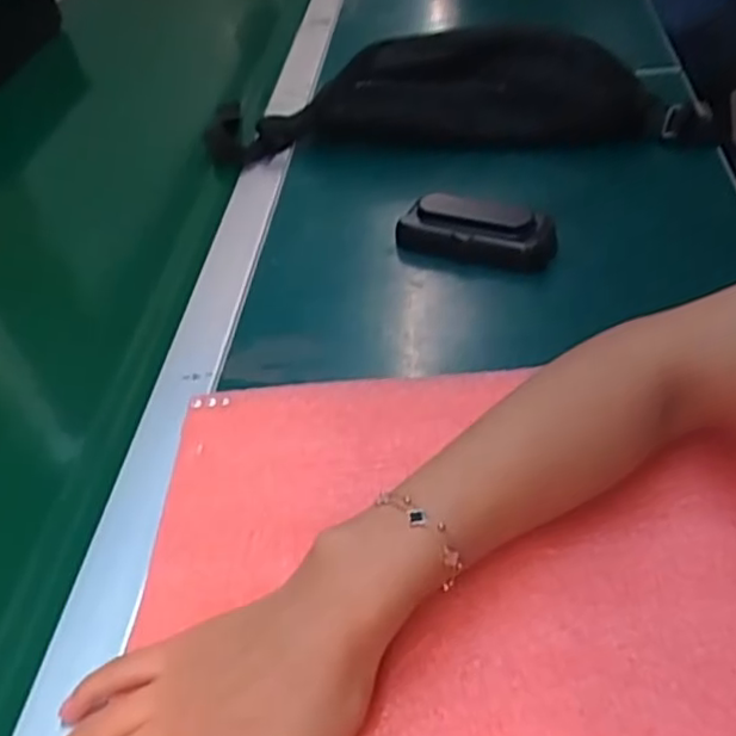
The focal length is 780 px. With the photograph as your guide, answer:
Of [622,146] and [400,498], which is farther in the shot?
[622,146]

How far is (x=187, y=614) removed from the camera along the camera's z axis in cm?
35.6

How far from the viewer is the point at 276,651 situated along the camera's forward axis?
29.6cm

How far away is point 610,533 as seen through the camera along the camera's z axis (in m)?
0.36

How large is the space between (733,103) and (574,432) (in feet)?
3.38

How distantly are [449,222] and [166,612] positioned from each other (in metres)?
0.31

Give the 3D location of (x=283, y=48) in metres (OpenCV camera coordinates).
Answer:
(-0.139, -0.523, 1.264)

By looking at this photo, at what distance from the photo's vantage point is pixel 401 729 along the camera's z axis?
0.31 m

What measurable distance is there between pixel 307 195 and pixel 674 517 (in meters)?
0.36

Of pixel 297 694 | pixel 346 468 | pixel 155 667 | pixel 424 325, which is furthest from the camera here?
pixel 424 325

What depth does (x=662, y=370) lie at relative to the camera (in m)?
0.35

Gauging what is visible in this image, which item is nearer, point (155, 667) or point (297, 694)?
point (297, 694)

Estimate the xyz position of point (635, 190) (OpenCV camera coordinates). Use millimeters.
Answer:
(190, -126, 556)

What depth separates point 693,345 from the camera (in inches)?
13.77

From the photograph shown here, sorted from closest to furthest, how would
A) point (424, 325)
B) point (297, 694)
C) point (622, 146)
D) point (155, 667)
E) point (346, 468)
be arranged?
point (297, 694), point (155, 667), point (346, 468), point (424, 325), point (622, 146)

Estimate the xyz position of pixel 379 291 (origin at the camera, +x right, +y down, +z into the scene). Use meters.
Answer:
(0.008, -0.051, 0.522)

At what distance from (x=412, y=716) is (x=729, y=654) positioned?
0.13 meters

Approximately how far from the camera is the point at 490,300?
1.653ft

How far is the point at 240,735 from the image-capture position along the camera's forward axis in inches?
11.19

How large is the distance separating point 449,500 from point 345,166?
1.211 feet

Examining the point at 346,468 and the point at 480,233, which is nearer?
the point at 346,468

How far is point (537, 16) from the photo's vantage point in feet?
3.91
